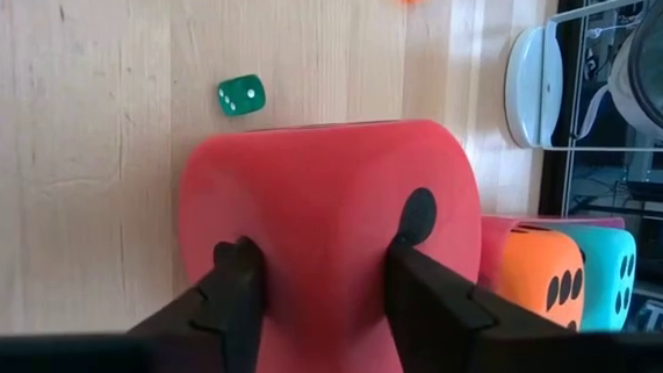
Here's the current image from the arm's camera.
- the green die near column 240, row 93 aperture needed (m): 0.018
